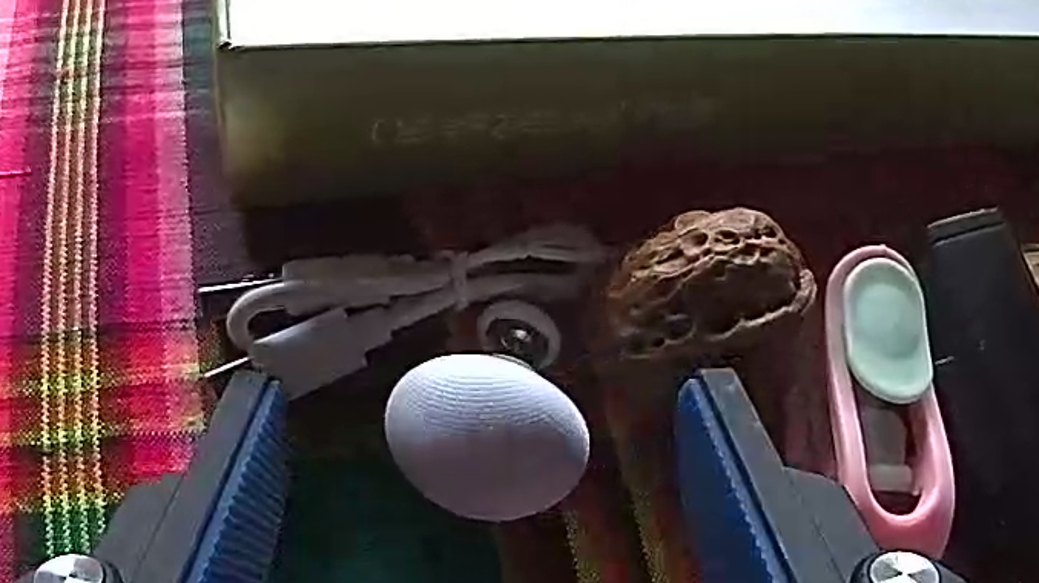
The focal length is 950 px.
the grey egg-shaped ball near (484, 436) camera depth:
4.3 in.
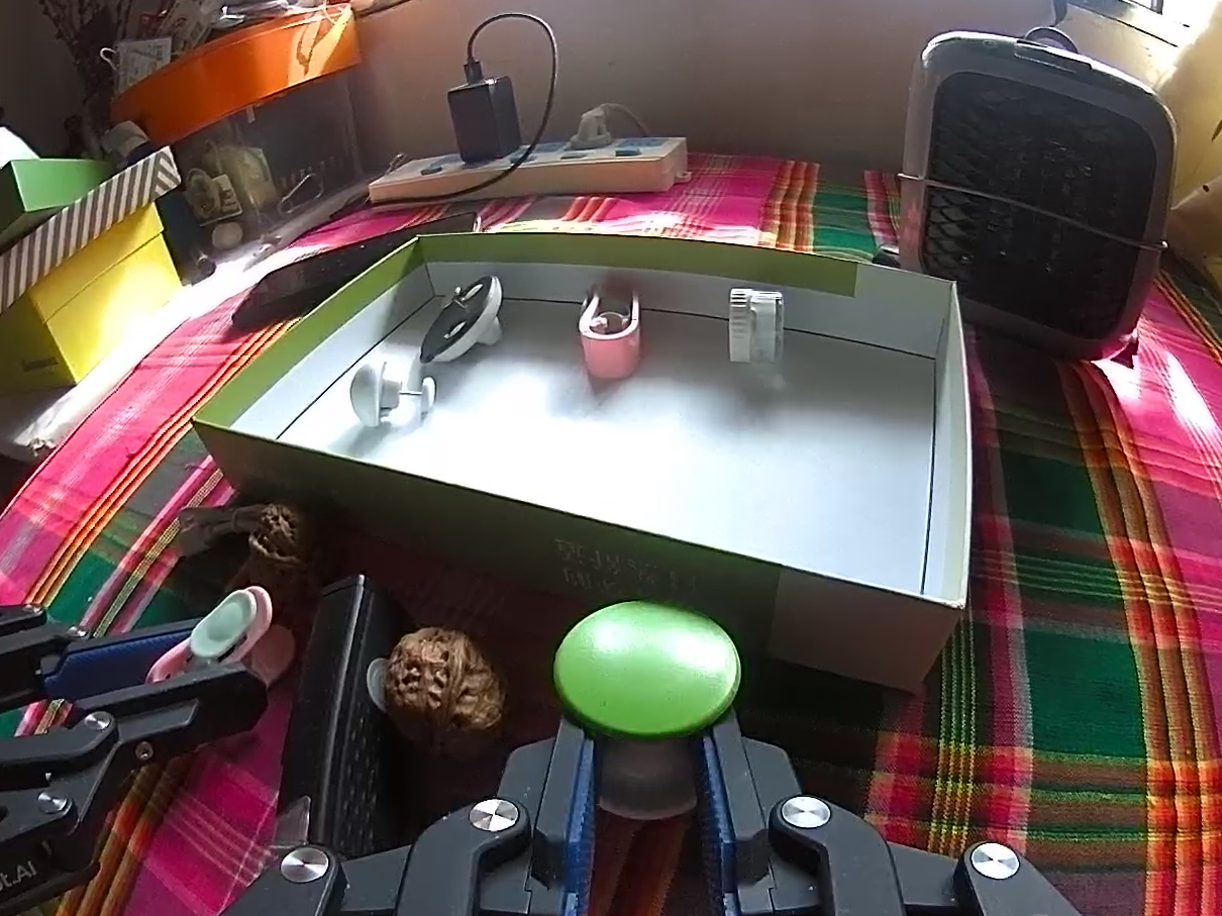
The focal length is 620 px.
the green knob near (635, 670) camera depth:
4.2 in.
